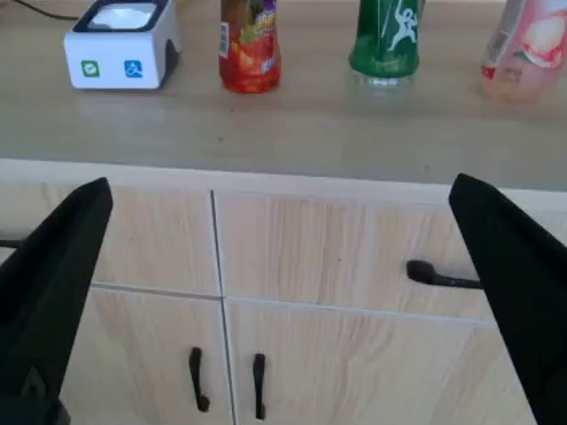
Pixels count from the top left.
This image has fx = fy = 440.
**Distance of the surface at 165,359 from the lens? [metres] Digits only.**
0.575

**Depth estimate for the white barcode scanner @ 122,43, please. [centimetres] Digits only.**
43.6

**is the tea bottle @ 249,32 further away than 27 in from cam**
no

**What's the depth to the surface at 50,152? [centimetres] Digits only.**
38.0

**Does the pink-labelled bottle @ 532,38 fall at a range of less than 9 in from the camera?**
no

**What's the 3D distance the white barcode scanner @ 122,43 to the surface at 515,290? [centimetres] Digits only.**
44.5

